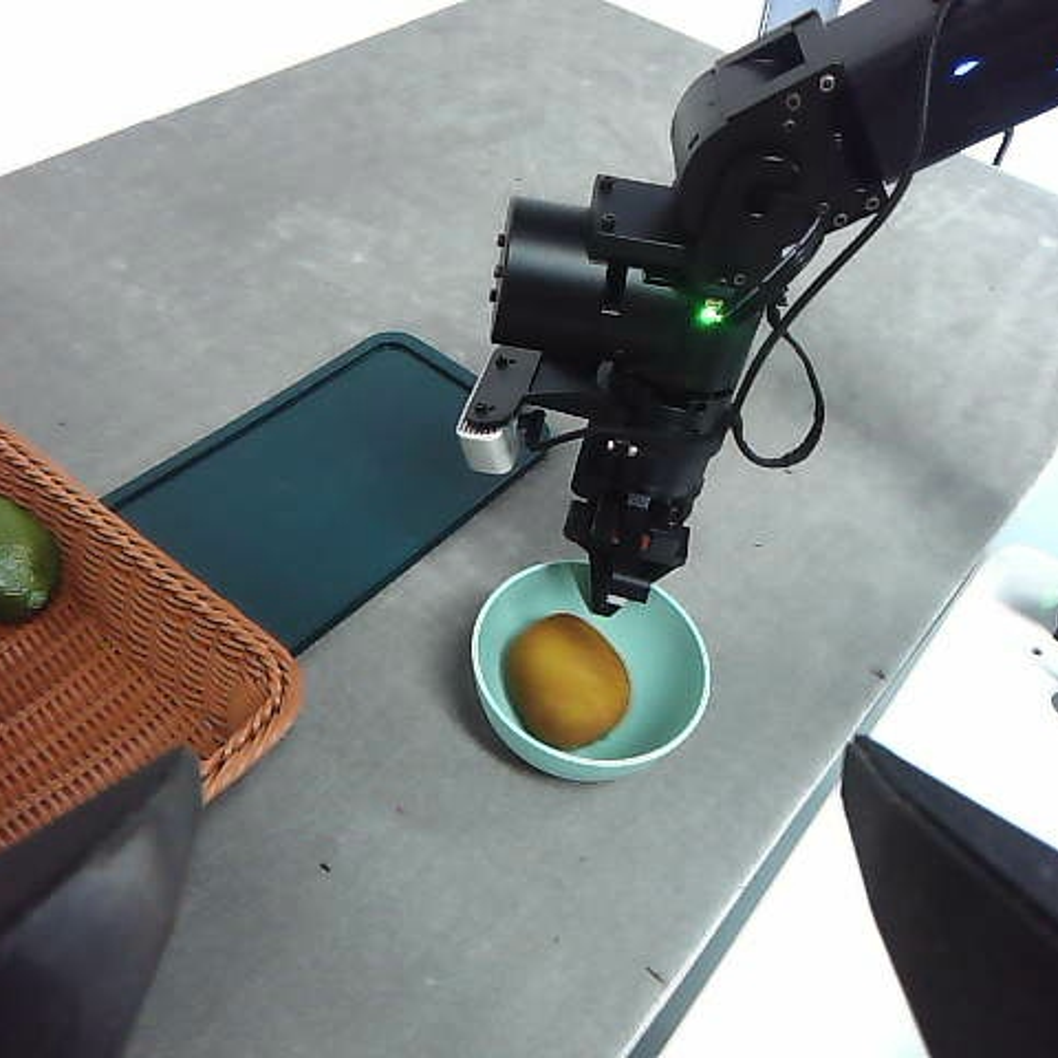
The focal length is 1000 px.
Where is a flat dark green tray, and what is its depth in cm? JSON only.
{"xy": [314, 474], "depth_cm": 63.1}
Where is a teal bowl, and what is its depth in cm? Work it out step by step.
Location: (668, 708)
Edge pixels: (472, 635), (700, 718)
Size in the image = √((700 - 472)² + (718 - 635)²) = 243 px
Real size ≈ 12.2 cm
Distance from the camera = focal length · real size / size in the image = 1000 · 12.2 / 243 = 50.2 cm
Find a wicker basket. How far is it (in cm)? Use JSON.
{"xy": [71, 704], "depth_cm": 50.5}
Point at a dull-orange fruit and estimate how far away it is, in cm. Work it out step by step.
Location: (569, 677)
Edge pixels: (523, 632), (606, 732)
Size in the image = √((606 - 523)² + (732 - 632)²) = 130 px
Real size ≈ 6.6 cm
Distance from the camera = focal length · real size / size in the image = 1000 · 6.6 / 130 = 50.8 cm
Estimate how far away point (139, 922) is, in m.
0.106
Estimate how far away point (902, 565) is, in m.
0.627
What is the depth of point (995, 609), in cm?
60.7
